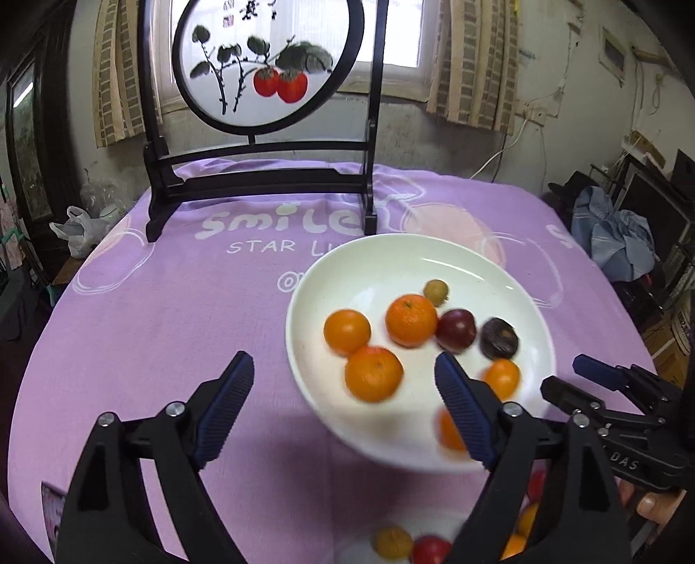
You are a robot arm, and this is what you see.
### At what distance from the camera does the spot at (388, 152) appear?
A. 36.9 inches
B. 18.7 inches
A. 36.9 inches

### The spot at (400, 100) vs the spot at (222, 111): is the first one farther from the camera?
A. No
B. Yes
B. Yes

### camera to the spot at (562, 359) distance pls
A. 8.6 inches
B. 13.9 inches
A. 8.6 inches

